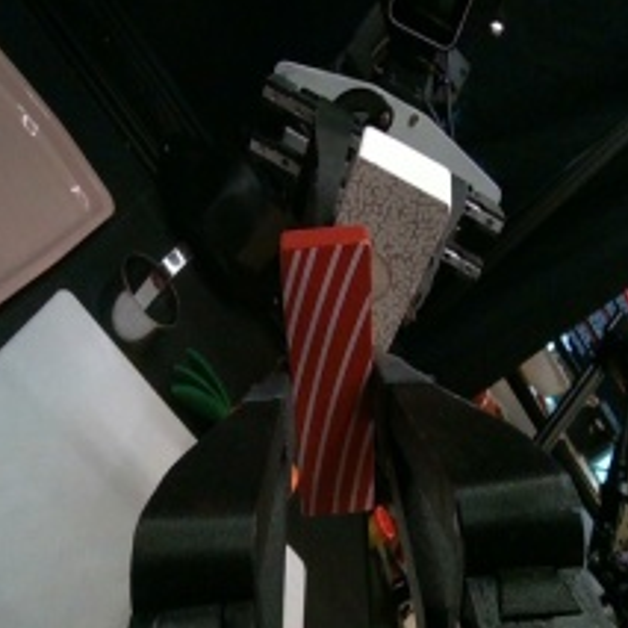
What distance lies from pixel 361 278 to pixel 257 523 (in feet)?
0.21

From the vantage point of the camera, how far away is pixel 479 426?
0.303 ft

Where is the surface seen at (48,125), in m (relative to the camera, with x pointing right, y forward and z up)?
(-0.238, 0.405, 0.127)

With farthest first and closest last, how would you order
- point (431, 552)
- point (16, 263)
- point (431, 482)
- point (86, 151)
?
point (86, 151)
point (16, 263)
point (431, 552)
point (431, 482)

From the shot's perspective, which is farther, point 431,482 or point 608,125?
point 608,125

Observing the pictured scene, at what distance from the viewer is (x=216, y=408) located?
1.273 ft

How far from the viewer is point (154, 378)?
1.232 feet

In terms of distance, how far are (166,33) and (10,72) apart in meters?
0.29

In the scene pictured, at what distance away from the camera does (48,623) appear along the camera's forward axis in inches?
8.93

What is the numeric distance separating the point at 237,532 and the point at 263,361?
0.47 metres

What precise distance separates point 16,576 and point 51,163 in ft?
0.90

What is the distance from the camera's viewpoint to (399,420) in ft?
0.34

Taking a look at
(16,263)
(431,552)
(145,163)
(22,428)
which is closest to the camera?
(431,552)

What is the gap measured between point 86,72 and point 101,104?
3.5 cm

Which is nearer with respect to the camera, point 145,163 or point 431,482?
point 431,482

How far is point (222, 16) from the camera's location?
2.066 ft

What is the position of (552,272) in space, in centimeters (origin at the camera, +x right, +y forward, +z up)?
(38.1, 72.8, 4.9)

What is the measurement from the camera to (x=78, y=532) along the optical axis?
0.857 ft

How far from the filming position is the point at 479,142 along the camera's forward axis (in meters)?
0.67

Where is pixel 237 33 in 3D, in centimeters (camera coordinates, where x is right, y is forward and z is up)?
(-10.7, 63.5, 29.4)

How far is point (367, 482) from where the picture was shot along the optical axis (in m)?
0.14

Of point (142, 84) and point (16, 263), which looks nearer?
point (16, 263)

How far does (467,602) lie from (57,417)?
11.10 inches
